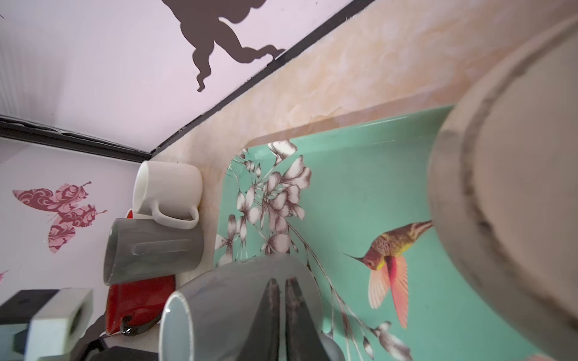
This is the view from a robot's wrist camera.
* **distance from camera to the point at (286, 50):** 299 millimetres.
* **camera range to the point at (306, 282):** 173 millimetres.
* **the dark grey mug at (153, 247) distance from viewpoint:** 273 millimetres.
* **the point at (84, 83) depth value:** 377 millimetres.
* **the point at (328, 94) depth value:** 214 millimetres.
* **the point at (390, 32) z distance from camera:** 179 millimetres.
